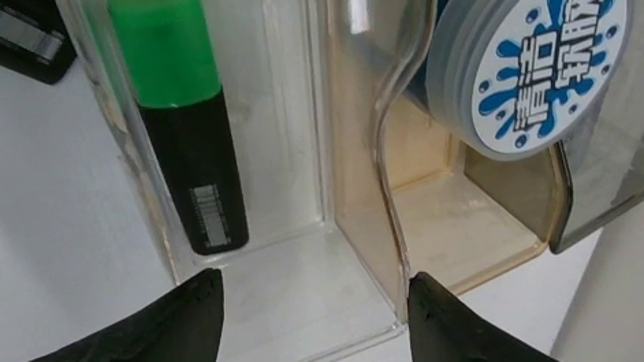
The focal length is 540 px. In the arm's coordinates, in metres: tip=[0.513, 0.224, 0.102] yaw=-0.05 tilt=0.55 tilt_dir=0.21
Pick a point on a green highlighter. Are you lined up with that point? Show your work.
Green highlighter: at (179, 112)
Where the gripper would land: (227, 161)
Gap right in the image ≈ -0.012 m
Gap up in the image ≈ 0.024 m
Image right, in the arm's axes = (cos(yaw), sin(yaw)) = (cos(-0.05), sin(-0.05)) = (0.999, -0.050)
Image up, in the arm's axes = (-sin(yaw), cos(yaw)) = (0.050, 0.999)
Move = gap right · image right + gap up · image up = -0.012 · (0.999, -0.050) + 0.024 · (0.050, 0.999) = (-0.011, 0.025) m
Target = tip + move = (0.513, 0.224) + (-0.011, 0.025) = (0.502, 0.249) m
Distance to move = √((-0.011)² + 0.025²) = 0.027 m
Lined up (within 0.02 m)? 0.027 ≥ 0.02, so no
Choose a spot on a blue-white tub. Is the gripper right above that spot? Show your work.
Blue-white tub: at (528, 59)
Where the gripper would land: (227, 161)
Gap right in the image ≈ 0.074 m
Gap up in the image ≈ 0.045 m
Image right, in the arm's axes = (cos(yaw), sin(yaw)) = (cos(-0.05), sin(-0.05)) = (0.999, -0.050)
Image up, in the arm's axes = (-sin(yaw), cos(yaw)) = (0.050, 0.999)
Move = gap right · image right + gap up · image up = 0.074 · (0.999, -0.050) + 0.045 · (0.050, 0.999) = (0.076, 0.041) m
Target = tip + move = (0.513, 0.224) + (0.076, 0.041) = (0.589, 0.265) m
Distance to move = √(0.076² + 0.041²) = 0.086 m
Lined up (within 0.02 m)? 0.086 ≥ 0.02, so no
